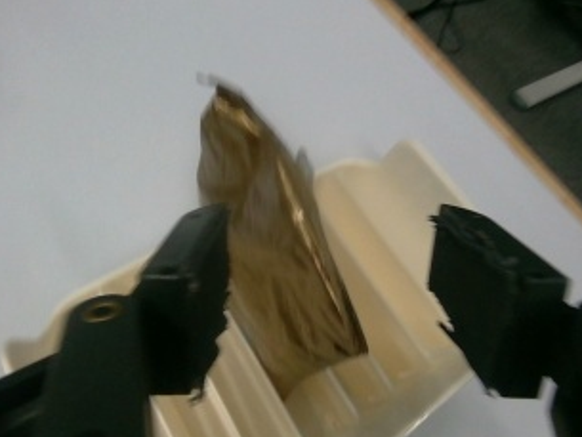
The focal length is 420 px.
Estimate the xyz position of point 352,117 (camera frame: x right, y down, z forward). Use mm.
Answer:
(55, -90, 370)

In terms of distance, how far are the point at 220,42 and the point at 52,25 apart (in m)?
0.14

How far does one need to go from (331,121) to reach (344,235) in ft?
0.47

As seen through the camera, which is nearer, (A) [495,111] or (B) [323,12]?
(B) [323,12]

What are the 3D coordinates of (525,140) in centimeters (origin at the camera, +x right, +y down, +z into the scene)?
(72.5, -24.2, 127.6)

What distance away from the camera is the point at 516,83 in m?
1.37

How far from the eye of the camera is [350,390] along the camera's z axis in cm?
26.2

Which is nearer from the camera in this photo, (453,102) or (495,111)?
(453,102)

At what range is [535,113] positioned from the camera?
1328 mm

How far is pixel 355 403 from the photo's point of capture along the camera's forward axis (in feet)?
0.85

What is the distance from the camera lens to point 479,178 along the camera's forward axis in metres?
0.36

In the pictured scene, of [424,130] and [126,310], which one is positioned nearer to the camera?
[126,310]

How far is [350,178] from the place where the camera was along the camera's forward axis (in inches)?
11.09

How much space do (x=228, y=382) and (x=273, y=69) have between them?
0.883 ft

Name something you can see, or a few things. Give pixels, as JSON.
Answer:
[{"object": "pouch", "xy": [283, 266]}]

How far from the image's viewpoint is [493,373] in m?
0.07

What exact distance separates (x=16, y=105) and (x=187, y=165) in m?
0.14

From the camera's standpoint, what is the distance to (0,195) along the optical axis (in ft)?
0.95
